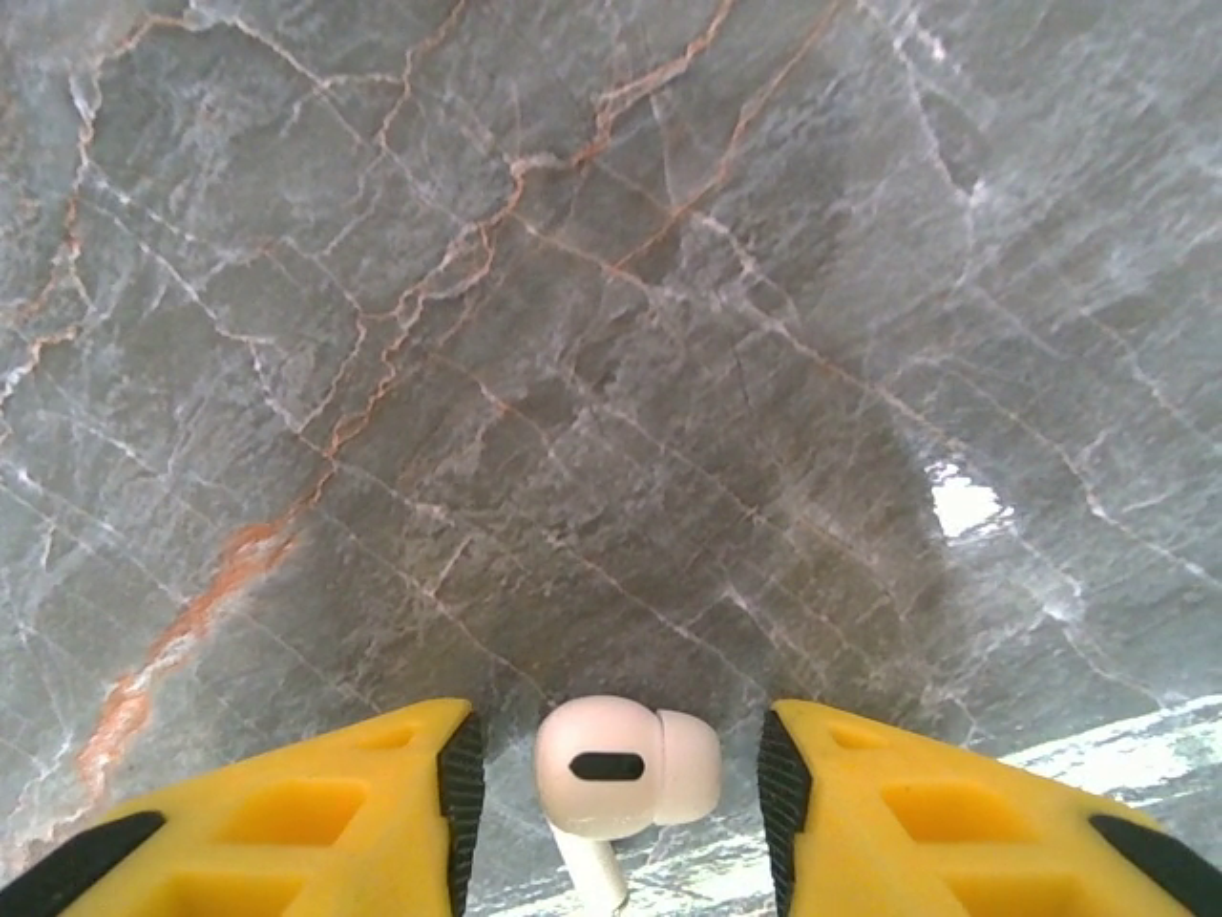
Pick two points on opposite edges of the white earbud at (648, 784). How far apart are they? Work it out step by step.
Real span ≈ 2.0 cm
Edges: (551, 823), (718, 758)
Apparent span = √((718 - 551)² + (823 - 758)²) = 179 px
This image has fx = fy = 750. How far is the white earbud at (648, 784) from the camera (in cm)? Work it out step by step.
Depth = focal length × real span / apparent span = 750 × 2.0 / 179 = 8.4 cm
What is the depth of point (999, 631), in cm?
8.5
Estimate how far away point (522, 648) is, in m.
0.09
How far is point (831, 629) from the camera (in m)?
0.09
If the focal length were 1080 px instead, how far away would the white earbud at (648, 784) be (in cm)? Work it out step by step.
Depth = focal length × real span / apparent span = 1080 × 2.0 / 179 = 12.1 cm
